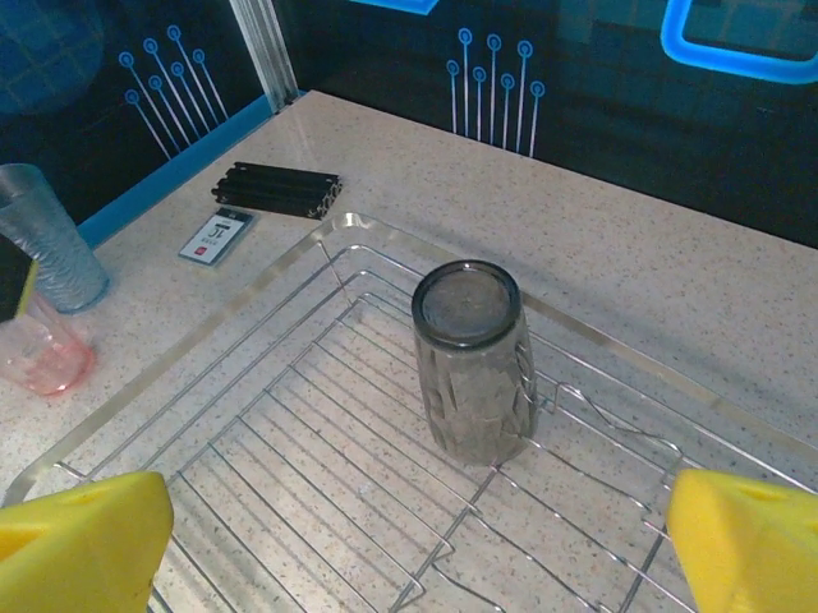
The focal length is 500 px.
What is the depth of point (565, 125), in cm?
54.5
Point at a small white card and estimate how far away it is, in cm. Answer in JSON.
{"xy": [217, 236], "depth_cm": 56.7}
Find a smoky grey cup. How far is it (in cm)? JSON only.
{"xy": [472, 368], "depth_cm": 26.6}
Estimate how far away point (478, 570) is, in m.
0.342
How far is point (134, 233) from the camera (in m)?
0.607
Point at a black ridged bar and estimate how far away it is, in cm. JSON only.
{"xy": [275, 189], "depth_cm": 59.7}
